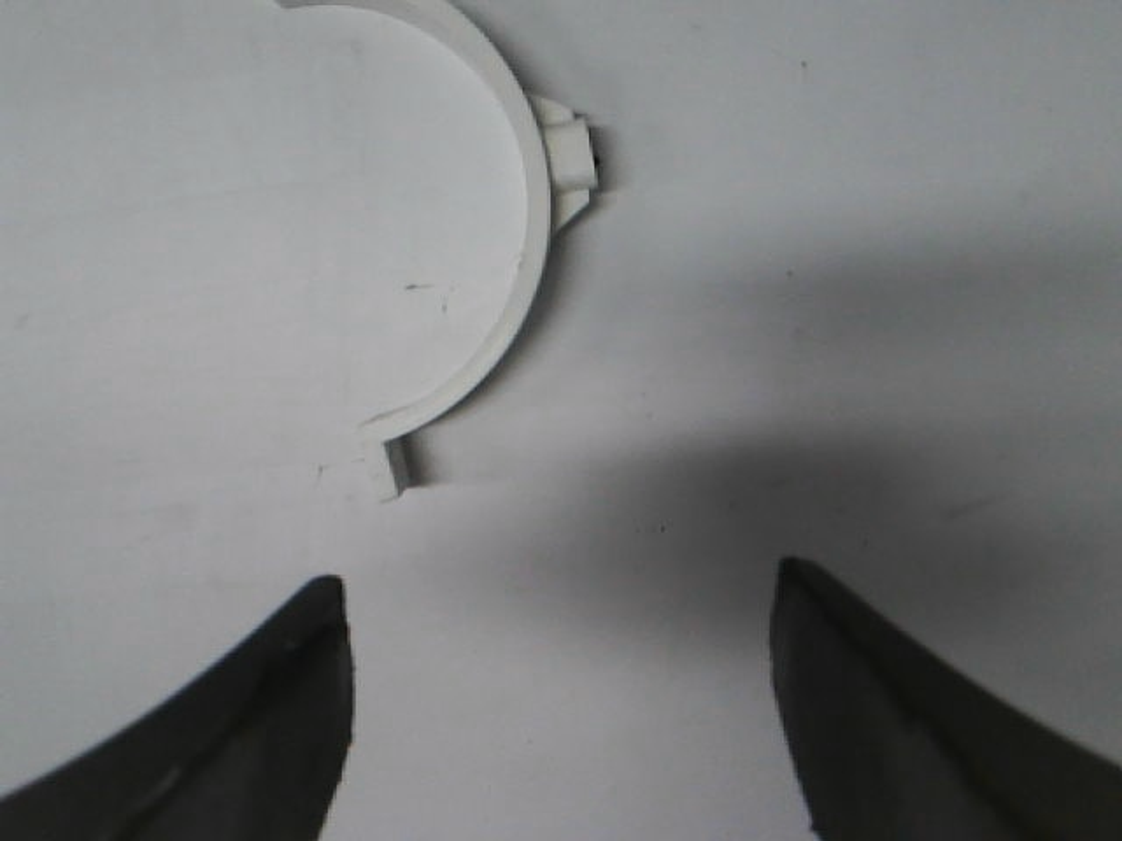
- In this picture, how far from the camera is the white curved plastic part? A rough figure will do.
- ~22 centimetres.
